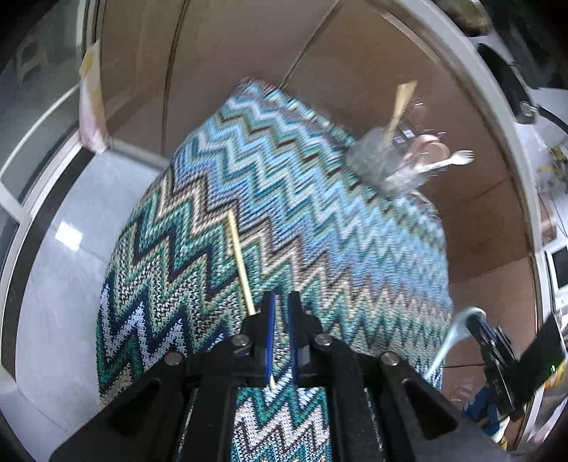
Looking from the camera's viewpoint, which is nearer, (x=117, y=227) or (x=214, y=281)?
(x=214, y=281)

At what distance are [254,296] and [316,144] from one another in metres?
0.267

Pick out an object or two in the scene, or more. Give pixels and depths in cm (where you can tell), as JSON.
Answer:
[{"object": "single wooden chopstick", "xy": [240, 261], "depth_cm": 21.5}, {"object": "wire utensil holder", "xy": [387, 167]}, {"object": "white spoon", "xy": [458, 331]}]

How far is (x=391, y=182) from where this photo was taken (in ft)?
1.132

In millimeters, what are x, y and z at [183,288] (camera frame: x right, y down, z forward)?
(-91, 45, 184)

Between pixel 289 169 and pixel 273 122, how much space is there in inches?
3.81

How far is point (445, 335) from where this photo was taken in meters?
0.353

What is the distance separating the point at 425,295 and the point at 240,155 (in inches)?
15.99

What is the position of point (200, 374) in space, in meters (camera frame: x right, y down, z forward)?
(-0.029, 0.049, 0.064)

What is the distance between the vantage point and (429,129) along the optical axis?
330 millimetres

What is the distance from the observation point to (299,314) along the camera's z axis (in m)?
0.097

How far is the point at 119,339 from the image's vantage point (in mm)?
139

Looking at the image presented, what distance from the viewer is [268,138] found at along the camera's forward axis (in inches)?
11.65

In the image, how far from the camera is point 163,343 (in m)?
0.159

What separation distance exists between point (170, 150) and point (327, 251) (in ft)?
1.908

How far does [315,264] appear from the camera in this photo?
0.260 m

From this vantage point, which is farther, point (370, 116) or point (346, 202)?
point (370, 116)

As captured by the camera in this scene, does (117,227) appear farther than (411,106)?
Yes
